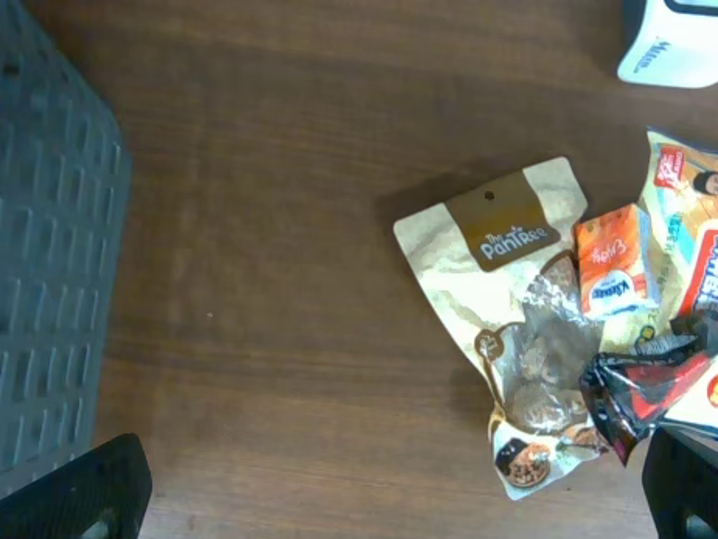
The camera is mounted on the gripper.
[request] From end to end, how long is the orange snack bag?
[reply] 0.072m.
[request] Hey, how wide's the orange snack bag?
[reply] 0.048m.
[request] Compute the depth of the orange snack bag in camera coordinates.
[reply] 0.350m.
